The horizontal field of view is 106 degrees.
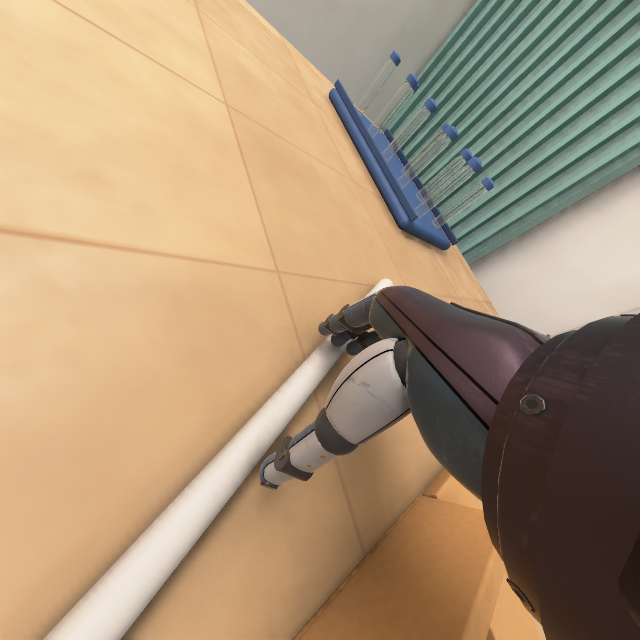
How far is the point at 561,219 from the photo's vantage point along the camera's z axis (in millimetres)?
1112

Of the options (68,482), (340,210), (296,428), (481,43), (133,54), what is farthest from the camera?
(481,43)

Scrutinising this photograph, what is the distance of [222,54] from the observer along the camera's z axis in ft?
1.173

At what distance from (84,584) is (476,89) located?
1.926m

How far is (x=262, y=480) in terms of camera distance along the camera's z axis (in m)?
0.110

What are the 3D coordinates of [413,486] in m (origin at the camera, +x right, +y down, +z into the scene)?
(0.079, 0.141, 0.202)

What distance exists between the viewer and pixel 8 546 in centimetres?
7.9

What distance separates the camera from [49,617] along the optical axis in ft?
0.255

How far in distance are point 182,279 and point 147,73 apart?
9.30 inches

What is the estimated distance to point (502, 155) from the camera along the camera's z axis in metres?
1.146

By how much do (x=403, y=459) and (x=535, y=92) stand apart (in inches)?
65.78

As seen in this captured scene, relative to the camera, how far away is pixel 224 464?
0.113 m

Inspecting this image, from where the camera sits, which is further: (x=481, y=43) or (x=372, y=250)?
(x=481, y=43)

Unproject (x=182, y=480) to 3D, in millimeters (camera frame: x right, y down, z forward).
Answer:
(-65, 76, 113)

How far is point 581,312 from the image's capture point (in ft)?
3.508

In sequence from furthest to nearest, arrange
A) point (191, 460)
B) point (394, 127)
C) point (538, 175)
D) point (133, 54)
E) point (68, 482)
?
point (394, 127) > point (538, 175) > point (133, 54) > point (191, 460) > point (68, 482)

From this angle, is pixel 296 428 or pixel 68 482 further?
pixel 296 428

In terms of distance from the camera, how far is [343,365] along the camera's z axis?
21.6 cm

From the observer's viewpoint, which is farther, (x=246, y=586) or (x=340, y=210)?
(x=340, y=210)

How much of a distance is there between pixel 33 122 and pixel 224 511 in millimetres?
250

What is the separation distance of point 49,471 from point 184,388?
0.053 m

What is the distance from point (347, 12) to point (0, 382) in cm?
179.6

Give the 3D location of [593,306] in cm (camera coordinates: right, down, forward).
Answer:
(119.6, -5.9, 104.3)
